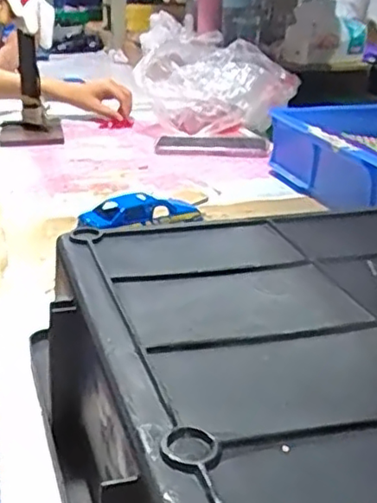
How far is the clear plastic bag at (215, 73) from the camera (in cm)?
108.5
